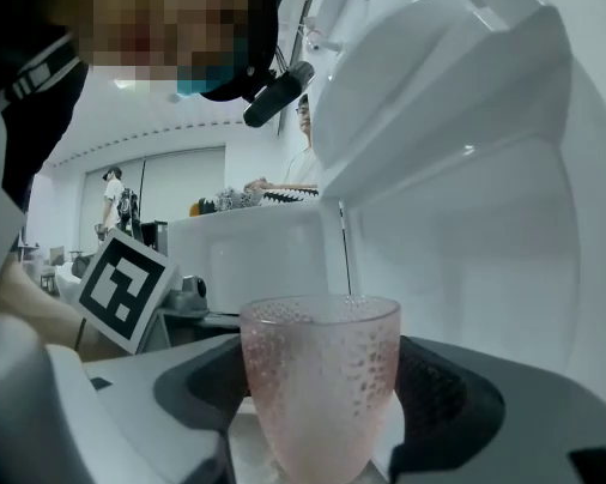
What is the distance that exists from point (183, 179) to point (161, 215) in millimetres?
763

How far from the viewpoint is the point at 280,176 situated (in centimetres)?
306.7

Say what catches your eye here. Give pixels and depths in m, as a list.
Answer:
- cup [320,383]: 0.056 m

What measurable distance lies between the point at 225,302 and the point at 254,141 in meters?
3.449

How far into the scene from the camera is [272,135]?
310.2cm

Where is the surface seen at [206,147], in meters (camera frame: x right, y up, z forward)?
(-1.865, 1.769, 3.092)

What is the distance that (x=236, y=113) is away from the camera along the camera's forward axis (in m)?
2.739

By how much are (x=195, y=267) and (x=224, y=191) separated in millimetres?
374

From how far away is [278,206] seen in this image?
0.274 m

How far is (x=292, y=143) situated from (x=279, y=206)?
90.25 inches

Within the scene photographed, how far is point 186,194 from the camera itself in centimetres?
300.4

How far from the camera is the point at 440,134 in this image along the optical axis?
0.323ft

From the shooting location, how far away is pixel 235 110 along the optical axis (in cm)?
267.2

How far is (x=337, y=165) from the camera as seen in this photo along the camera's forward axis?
0.626 ft

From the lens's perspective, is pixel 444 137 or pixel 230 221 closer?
pixel 444 137

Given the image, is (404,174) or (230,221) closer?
(404,174)

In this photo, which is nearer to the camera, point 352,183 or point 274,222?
point 352,183

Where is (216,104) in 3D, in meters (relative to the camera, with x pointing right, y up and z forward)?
(-1.471, 2.213, 2.458)
